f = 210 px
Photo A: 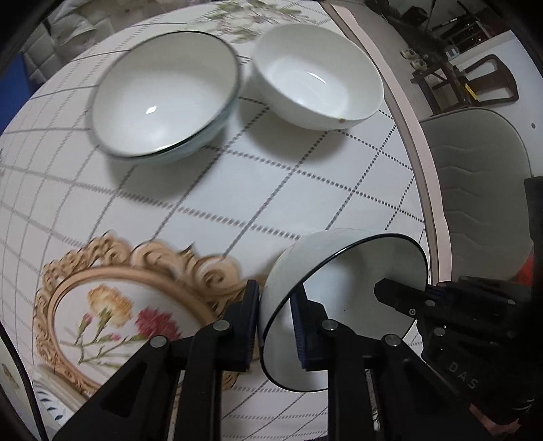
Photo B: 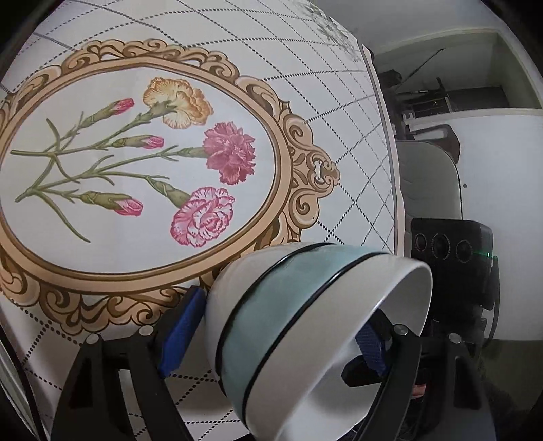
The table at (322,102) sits 210 mm from the camera.
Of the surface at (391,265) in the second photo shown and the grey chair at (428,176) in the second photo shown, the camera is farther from the grey chair at (428,176) in the second photo shown.
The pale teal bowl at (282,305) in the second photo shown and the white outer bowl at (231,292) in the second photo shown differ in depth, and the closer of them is the pale teal bowl.
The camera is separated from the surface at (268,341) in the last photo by 64 mm.
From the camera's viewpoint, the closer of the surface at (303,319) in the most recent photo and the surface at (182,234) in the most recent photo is the surface at (303,319) in the most recent photo.
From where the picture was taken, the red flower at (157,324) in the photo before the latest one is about 156 mm away.
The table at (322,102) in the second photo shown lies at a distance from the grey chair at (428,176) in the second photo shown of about 466 mm.
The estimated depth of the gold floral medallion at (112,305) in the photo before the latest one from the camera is 146 mm.
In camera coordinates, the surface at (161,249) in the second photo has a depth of 115 mm.
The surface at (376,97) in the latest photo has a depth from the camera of 325 mm.
